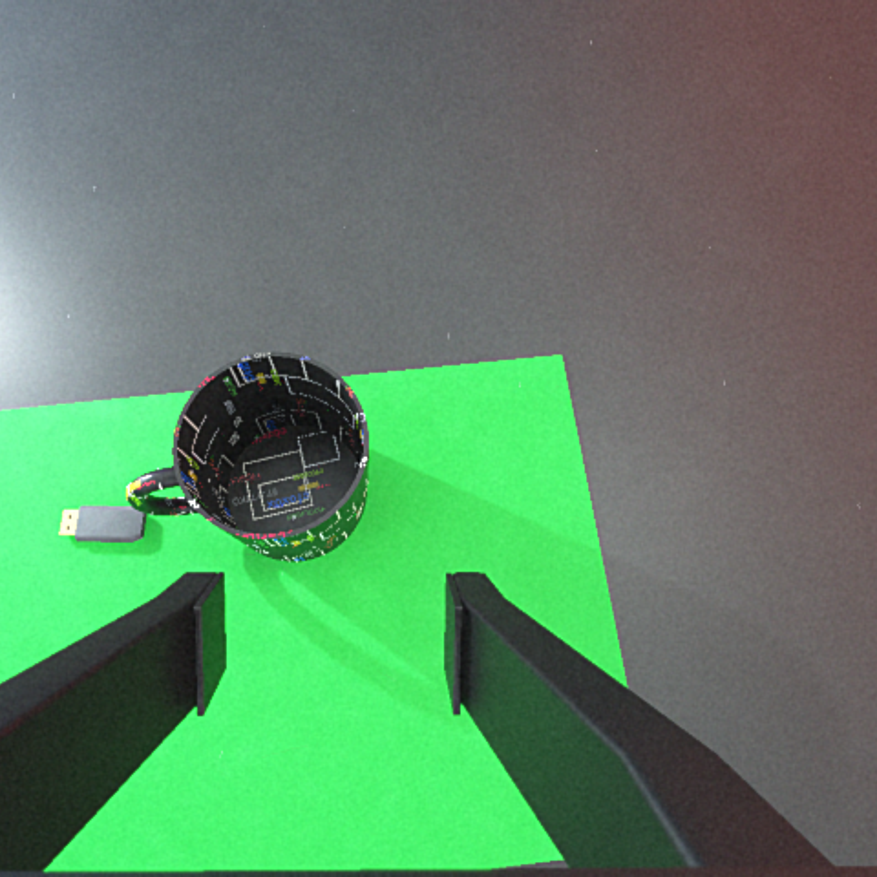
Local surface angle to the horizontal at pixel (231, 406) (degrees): 88
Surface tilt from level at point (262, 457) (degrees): 0
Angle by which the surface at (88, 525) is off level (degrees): 0
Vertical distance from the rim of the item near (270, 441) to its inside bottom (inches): 3.4
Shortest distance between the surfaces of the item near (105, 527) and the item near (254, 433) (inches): 1.0
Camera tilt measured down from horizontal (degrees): 71
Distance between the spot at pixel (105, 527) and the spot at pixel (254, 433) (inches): 3.8
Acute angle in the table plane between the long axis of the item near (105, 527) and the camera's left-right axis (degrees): 0
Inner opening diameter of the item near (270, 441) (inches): 3.3
